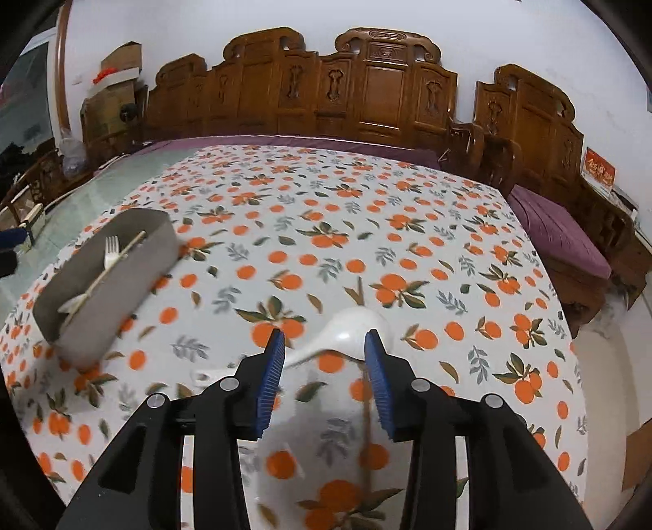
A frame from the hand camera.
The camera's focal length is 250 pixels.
farther from lens, the spot at (459, 124) or the spot at (453, 236): The spot at (459, 124)
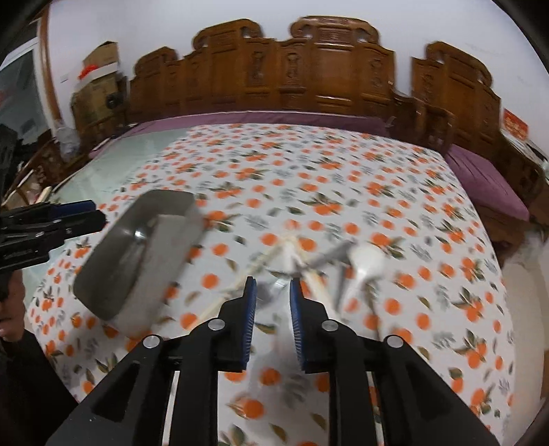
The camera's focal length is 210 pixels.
farther from lens, the spot at (423, 104) or the spot at (296, 306): The spot at (423, 104)
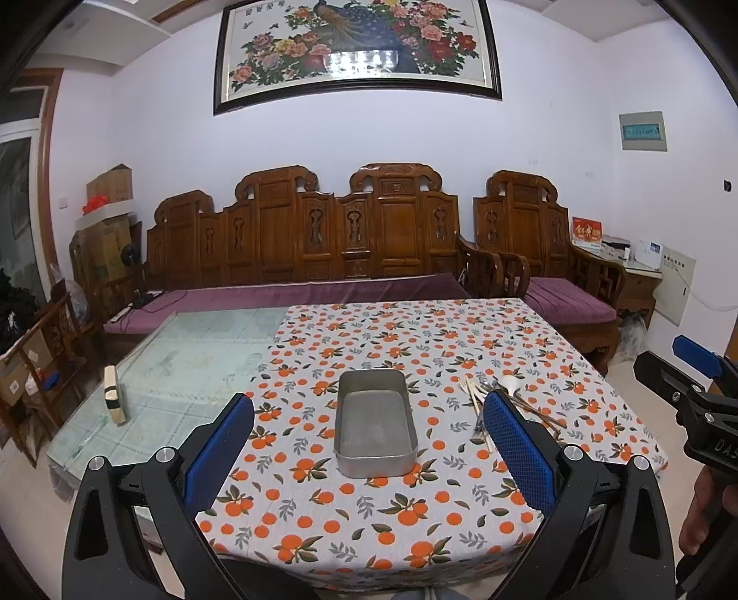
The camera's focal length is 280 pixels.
farther from lens, the spot at (473, 128) or the spot at (449, 357): The spot at (473, 128)
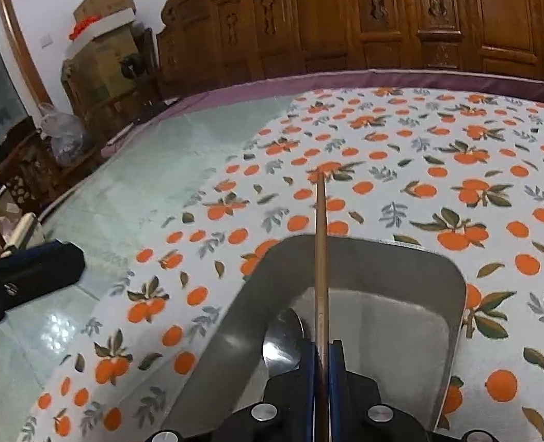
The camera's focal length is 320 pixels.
farther from lens, the spot at (383, 159) or the spot at (334, 424): The spot at (383, 159)
